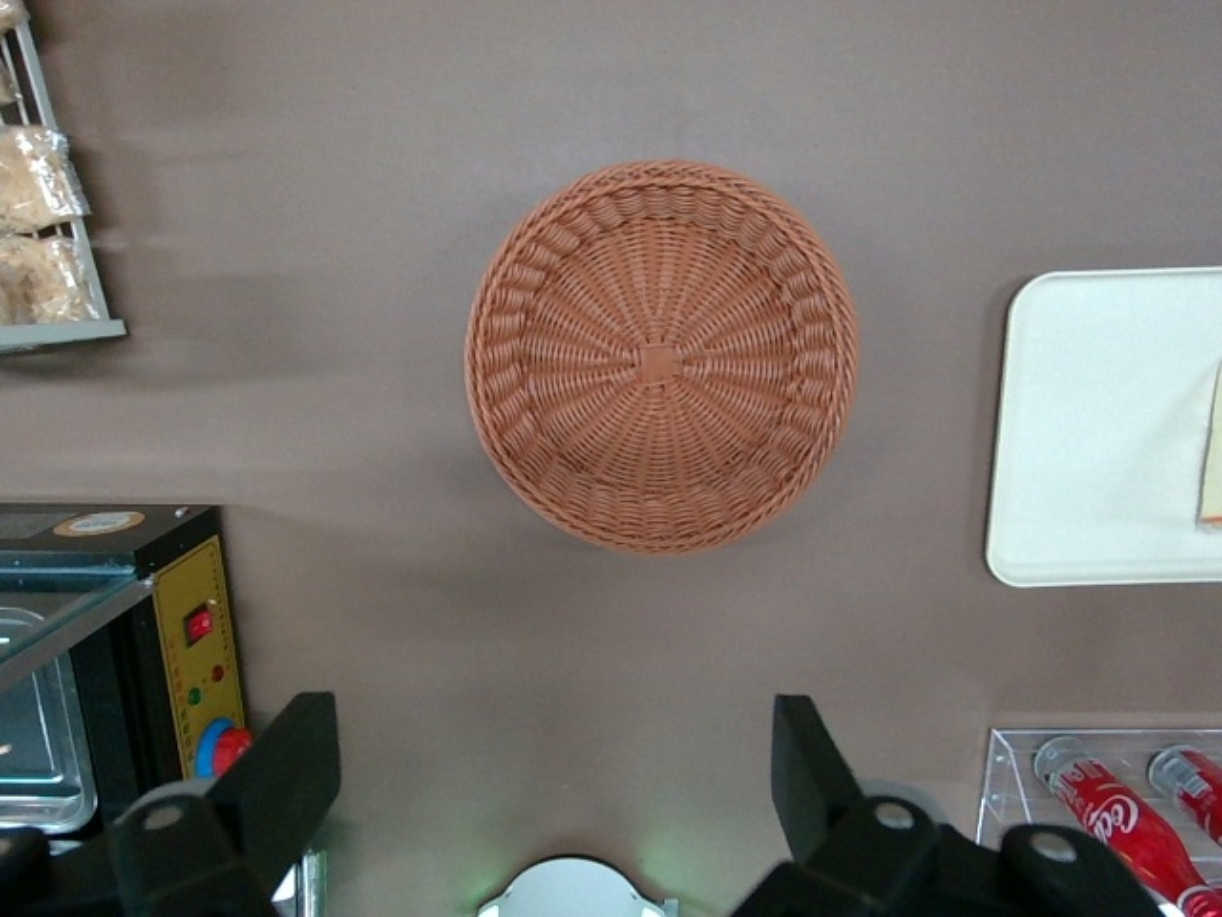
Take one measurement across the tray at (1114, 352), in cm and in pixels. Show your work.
Physical span ≈ 26.7 cm
Opposite edges: (1104, 272), (1104, 583)
Span in pixels = 583 − 272 = 311 px
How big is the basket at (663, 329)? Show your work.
Physical span ≈ 29.3 cm
Opposite edges: (661, 161), (661, 553)
Span in pixels = 553 − 161 = 392 px
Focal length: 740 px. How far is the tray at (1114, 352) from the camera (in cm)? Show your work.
Depth = focal length × physical span / span in pixels = 740 × 26.7 / 311 = 63.5 cm
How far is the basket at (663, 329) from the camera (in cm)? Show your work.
Depth = focal length × physical span / span in pixels = 740 × 29.3 / 392 = 55.3 cm
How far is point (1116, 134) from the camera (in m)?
0.561
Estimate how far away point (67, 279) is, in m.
0.566
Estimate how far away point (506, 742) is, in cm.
70.0
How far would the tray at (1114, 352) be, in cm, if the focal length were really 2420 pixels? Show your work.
Depth = focal length × physical span / span in pixels = 2420 × 26.7 / 311 = 207.8 cm
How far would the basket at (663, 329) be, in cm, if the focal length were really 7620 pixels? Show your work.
Depth = focal length × physical span / span in pixels = 7620 × 29.3 / 392 = 569.6 cm
